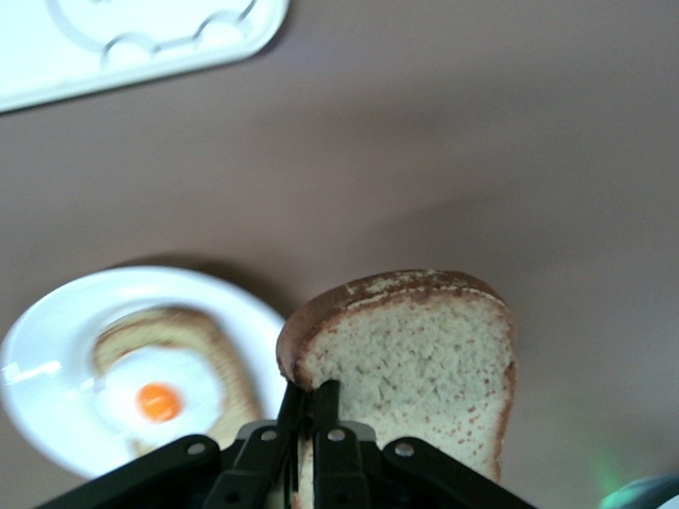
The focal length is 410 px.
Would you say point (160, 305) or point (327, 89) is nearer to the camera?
point (327, 89)

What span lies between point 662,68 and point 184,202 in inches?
13.14

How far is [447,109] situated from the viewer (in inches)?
10.67

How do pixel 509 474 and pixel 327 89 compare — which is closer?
pixel 327 89

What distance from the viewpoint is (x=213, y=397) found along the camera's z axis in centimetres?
32.5

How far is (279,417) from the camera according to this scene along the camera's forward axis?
12.9 cm

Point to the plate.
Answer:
(64,350)

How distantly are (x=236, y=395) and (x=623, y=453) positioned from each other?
0.413 metres

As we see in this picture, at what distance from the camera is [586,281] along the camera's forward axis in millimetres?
338

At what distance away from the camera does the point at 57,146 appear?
0.262 meters

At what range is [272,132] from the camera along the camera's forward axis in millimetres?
268

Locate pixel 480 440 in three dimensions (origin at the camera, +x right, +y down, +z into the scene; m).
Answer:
(0.064, 0.086, 0.190)

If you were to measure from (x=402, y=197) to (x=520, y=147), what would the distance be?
89 millimetres

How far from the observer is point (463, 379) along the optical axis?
17.6cm

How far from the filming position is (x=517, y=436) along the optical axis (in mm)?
411

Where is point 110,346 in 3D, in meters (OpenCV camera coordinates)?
(-0.173, 0.067, 0.304)

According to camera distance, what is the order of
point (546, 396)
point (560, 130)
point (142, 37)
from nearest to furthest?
point (142, 37) → point (560, 130) → point (546, 396)

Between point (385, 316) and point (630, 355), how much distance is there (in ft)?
1.112
